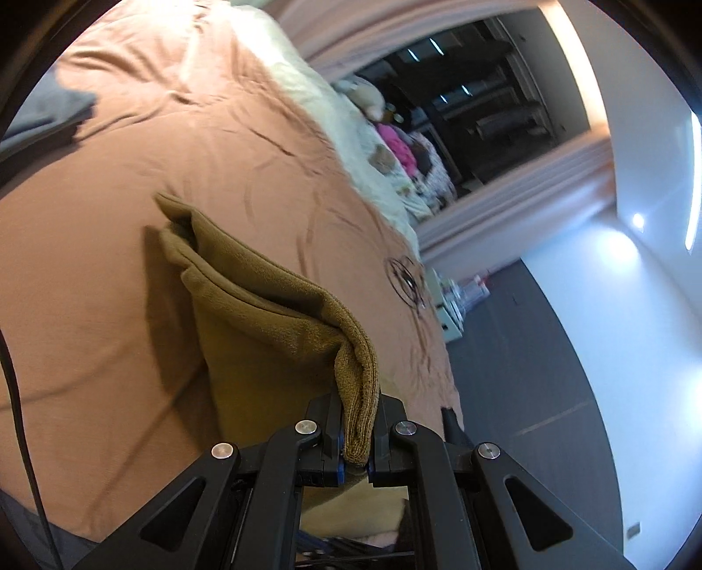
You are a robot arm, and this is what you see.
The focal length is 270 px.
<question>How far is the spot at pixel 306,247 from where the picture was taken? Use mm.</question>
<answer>I'd say 557mm.</answer>
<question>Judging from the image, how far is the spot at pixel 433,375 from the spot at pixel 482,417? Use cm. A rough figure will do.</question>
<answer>About 95cm, straight-line.</answer>
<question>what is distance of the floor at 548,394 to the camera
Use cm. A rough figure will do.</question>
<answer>The camera is 126cm from the floor at 548,394.</answer>
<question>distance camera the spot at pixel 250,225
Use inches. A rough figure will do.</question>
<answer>It's about 17in away.</answer>
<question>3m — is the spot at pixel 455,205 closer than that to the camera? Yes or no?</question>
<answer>yes</answer>
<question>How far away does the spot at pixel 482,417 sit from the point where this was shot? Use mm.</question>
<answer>Its depth is about 1458mm.</answer>
